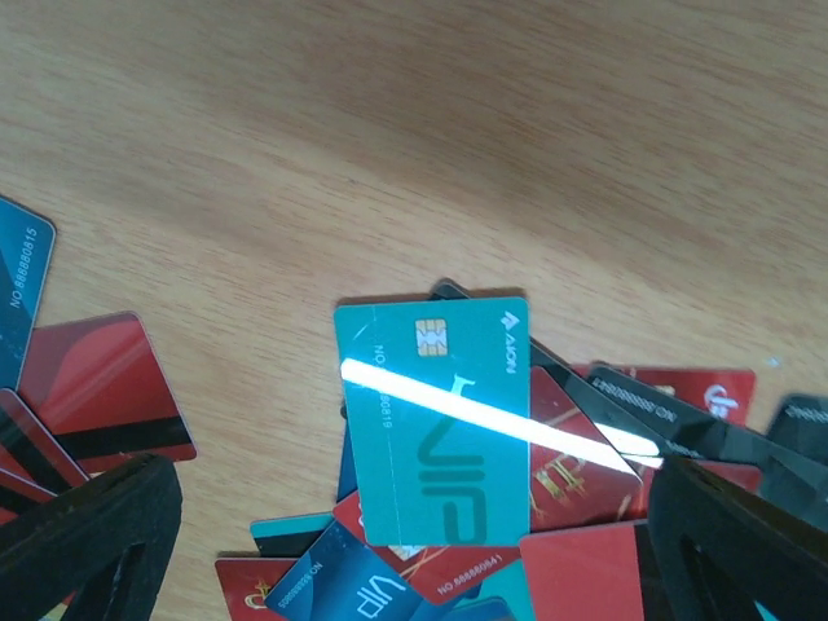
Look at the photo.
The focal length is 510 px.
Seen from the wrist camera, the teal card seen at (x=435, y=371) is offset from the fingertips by six millimetres to the right.
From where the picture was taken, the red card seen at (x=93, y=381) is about one hundred sixty millimetres away.
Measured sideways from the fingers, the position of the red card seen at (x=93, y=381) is one hundred two millimetres to the left.
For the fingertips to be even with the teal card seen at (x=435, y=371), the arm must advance fifty-three millimetres.
